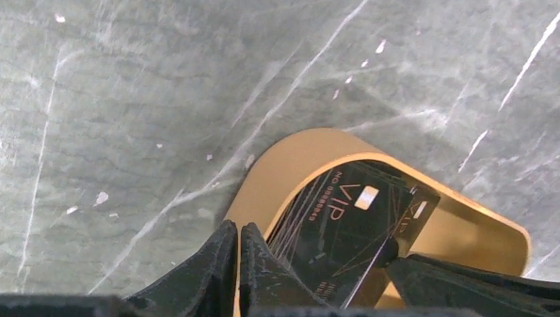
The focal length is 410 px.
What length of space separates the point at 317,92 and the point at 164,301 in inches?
5.45

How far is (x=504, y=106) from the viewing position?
0.252 meters

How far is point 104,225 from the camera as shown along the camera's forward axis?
0.568ft

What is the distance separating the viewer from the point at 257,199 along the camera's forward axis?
0.170 meters

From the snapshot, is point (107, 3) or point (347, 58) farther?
point (347, 58)

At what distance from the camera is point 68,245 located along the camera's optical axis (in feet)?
0.556

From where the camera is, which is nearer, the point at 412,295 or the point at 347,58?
the point at 347,58

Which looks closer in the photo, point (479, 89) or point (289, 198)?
point (289, 198)

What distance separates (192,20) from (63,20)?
0.046 metres

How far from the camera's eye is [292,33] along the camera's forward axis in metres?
0.176

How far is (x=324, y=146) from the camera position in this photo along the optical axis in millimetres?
170

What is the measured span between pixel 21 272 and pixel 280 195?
0.117m

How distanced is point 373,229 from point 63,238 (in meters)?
0.142

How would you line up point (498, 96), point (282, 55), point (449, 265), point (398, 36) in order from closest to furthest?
point (282, 55) → point (398, 36) → point (449, 265) → point (498, 96)

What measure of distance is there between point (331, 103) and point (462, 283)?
0.359 feet

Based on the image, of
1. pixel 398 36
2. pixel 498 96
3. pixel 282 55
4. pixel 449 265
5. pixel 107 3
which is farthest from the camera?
pixel 498 96

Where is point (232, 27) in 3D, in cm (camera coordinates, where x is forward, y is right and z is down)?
(16.5, -2.0, -5.2)

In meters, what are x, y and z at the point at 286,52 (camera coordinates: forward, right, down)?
(0.179, 0.002, -0.046)

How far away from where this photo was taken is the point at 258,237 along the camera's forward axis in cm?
12.0

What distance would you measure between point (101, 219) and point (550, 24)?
0.857 feet

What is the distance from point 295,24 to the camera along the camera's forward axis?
17.6cm

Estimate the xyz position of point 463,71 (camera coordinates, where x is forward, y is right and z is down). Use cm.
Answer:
(22.7, 9.8, -4.6)

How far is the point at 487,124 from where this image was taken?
0.252 m
